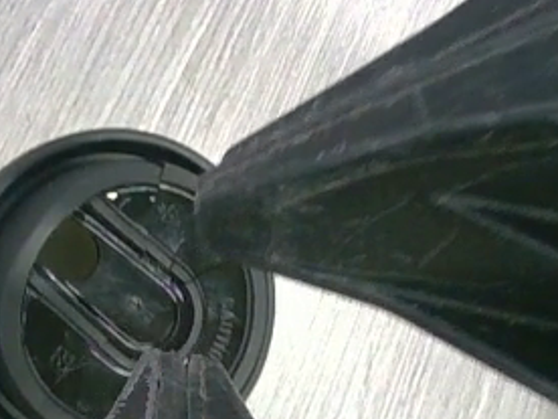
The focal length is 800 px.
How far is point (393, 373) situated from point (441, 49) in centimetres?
28.6

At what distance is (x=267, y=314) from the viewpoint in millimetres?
210

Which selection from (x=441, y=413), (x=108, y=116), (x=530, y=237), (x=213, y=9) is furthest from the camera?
(x=441, y=413)

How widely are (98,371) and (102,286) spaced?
0.020 meters

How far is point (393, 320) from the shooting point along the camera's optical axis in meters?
0.359

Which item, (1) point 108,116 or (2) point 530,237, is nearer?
(2) point 530,237

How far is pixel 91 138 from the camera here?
0.618 ft

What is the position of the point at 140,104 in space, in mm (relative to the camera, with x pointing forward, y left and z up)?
(304, 53, 40)

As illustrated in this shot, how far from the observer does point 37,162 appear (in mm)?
182

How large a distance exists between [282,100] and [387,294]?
0.236 m

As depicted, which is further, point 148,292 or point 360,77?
point 148,292

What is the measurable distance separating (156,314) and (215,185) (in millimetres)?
91

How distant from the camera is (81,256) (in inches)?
7.22

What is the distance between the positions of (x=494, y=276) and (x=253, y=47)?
0.246 meters

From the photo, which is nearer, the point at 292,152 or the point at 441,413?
the point at 292,152

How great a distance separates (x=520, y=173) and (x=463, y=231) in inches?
0.48

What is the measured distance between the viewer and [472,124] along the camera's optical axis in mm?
79

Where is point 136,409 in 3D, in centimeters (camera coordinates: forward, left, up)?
(10.6, 2.0, -2.8)

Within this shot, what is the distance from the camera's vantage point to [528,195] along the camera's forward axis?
87mm

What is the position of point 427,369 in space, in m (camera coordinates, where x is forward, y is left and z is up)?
(0.368, -0.068, -0.074)

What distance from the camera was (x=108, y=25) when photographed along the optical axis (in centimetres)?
29.9

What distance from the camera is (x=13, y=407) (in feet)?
0.577

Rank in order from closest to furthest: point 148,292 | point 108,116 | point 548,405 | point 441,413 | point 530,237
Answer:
1. point 530,237
2. point 148,292
3. point 108,116
4. point 441,413
5. point 548,405
